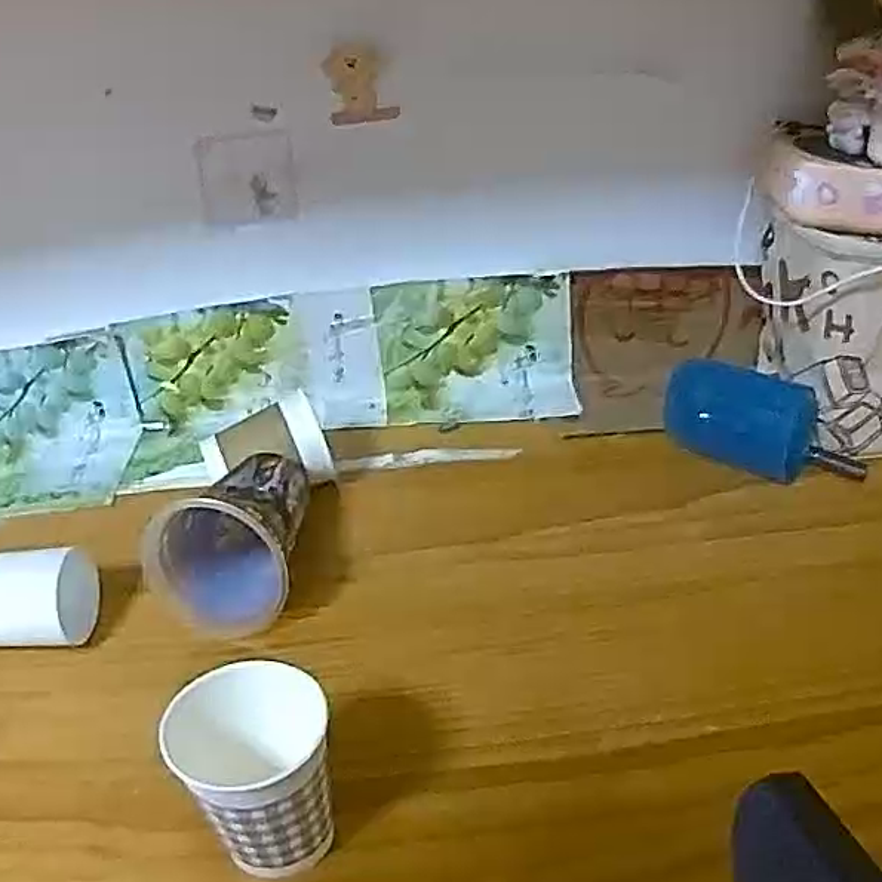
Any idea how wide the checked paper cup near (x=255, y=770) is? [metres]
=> 0.066m
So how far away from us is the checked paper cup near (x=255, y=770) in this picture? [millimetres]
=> 383mm
